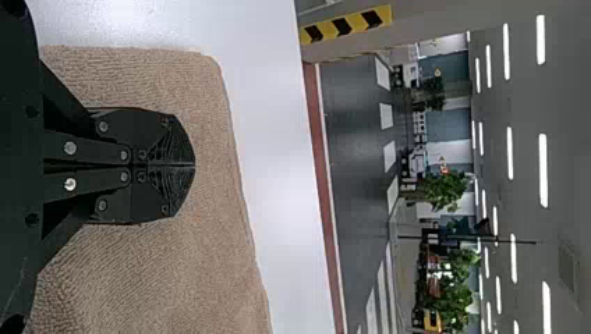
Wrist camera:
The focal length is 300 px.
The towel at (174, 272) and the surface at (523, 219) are 8.1 metres apart.
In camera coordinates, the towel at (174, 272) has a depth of 0.2 metres.
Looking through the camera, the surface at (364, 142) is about 4.7 metres away.
